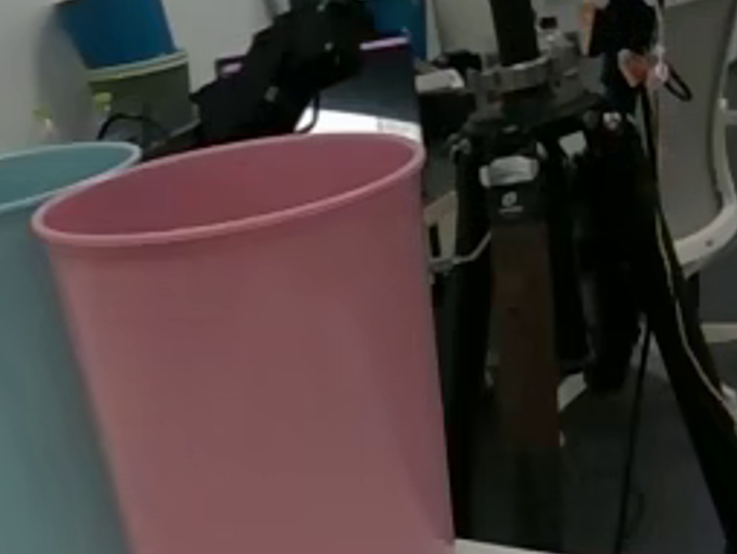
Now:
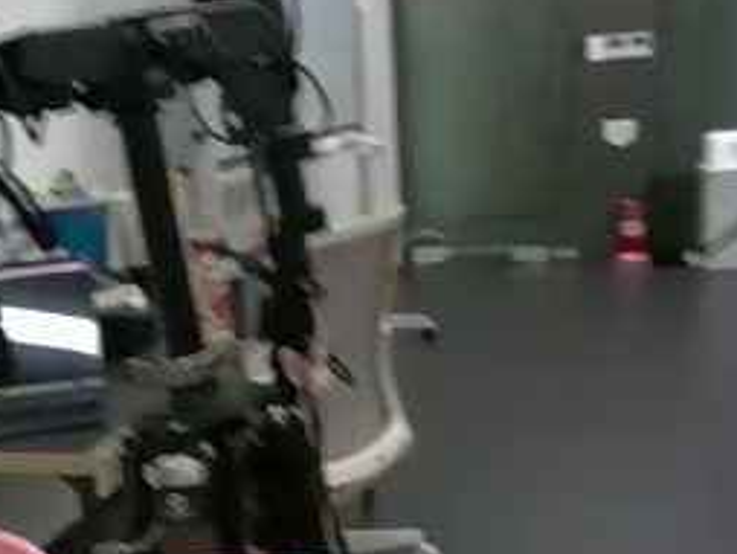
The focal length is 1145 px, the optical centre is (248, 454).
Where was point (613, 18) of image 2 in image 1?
out of view
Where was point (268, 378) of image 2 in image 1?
[603, 88]
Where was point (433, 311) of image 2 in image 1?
out of view
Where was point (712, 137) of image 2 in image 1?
out of view
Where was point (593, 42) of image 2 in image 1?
out of view
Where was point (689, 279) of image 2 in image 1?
out of view
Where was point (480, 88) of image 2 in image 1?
out of view
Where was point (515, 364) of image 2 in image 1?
out of view
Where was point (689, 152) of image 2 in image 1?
out of view
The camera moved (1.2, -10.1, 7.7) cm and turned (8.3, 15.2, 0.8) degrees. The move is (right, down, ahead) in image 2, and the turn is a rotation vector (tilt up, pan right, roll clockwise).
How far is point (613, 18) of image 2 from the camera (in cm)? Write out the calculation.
Match in image 1: out of view, so can't triangulate
Estimated depth ≈ 613.3 cm
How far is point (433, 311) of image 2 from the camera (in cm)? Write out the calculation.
Match in image 1: out of view, so can't triangulate
Estimated depth ≈ 584.4 cm
